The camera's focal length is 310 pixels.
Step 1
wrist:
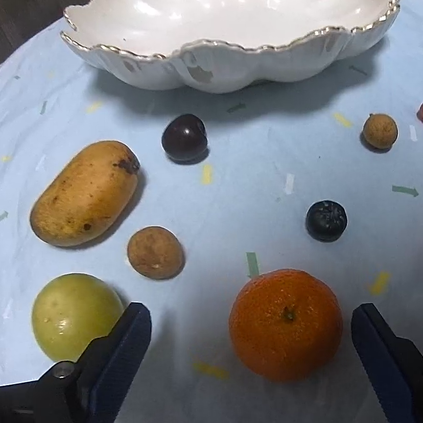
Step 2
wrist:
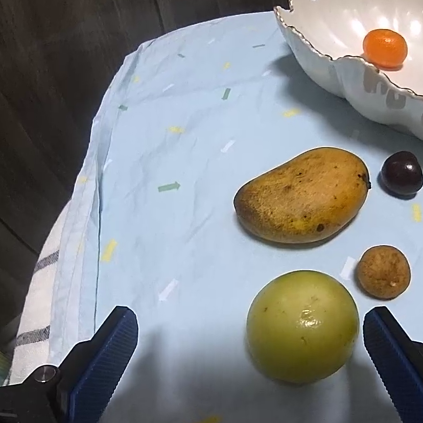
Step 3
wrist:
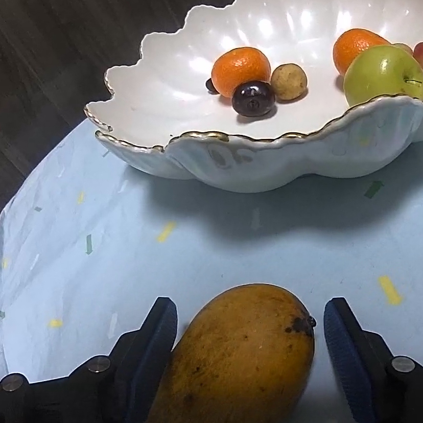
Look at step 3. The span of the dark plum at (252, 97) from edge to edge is 2.9 cm.
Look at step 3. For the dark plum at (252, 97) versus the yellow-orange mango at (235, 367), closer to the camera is the yellow-orange mango.
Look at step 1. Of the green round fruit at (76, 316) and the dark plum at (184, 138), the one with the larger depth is the dark plum.
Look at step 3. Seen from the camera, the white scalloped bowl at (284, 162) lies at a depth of 11.5 cm.
